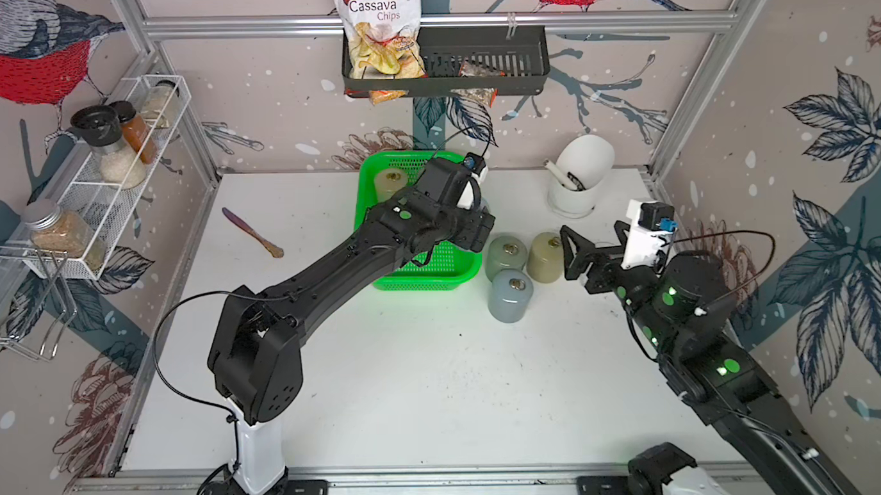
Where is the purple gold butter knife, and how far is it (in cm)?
(235, 219), 113.0 cm
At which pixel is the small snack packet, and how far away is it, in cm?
(471, 70), 92.5 cm
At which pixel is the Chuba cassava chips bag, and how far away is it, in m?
(380, 21), 0.851 m
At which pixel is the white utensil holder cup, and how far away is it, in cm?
(591, 157), 107.7 cm
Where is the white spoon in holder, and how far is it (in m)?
(568, 182), 1.065 m
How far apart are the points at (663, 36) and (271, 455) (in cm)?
109.1
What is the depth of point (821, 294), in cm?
78.2
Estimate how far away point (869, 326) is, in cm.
69.9
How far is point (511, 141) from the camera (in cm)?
122.8
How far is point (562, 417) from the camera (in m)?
0.837
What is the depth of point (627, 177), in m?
1.213
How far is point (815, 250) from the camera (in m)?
0.789
